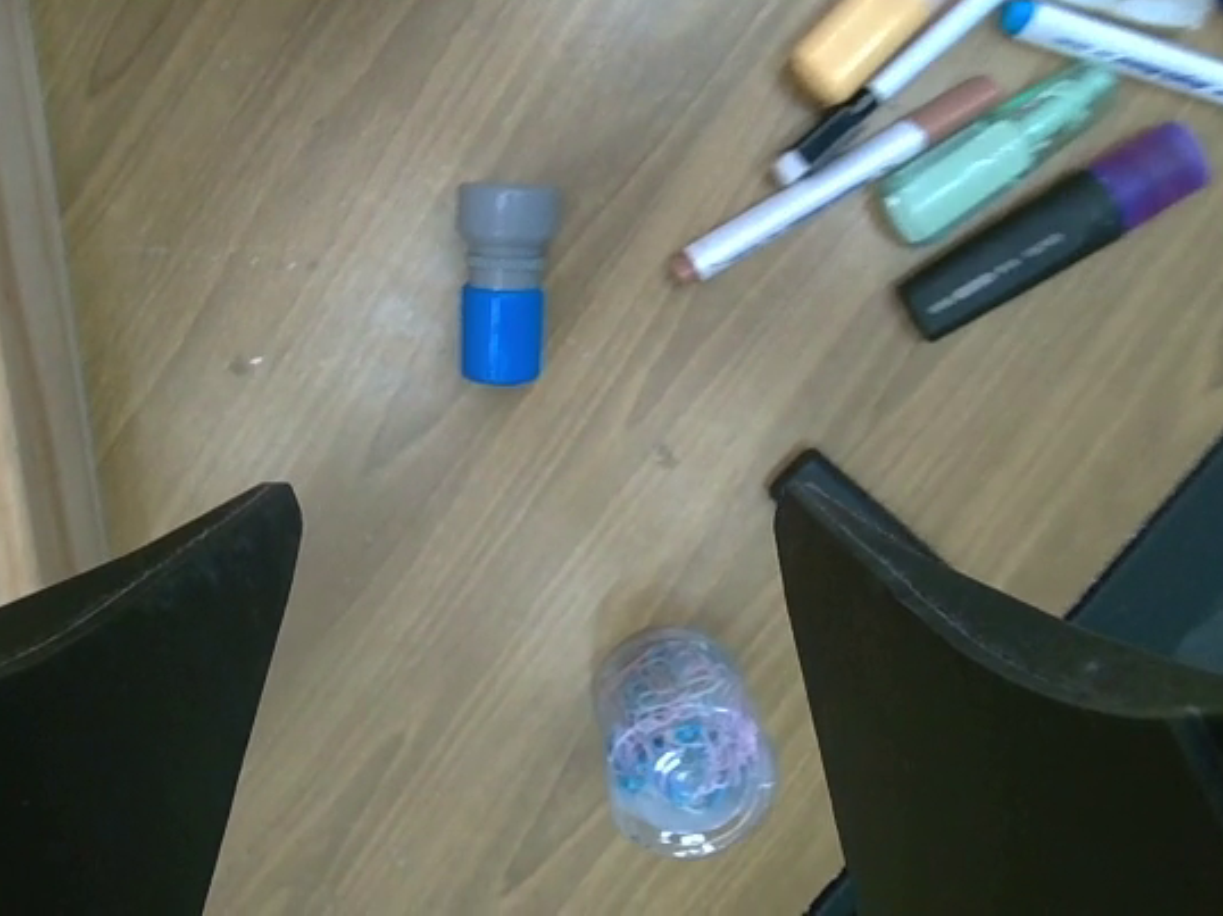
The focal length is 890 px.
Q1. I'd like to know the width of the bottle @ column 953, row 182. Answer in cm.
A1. 2.4 cm.

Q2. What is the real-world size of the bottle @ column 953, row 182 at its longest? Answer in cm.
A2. 8.9 cm.

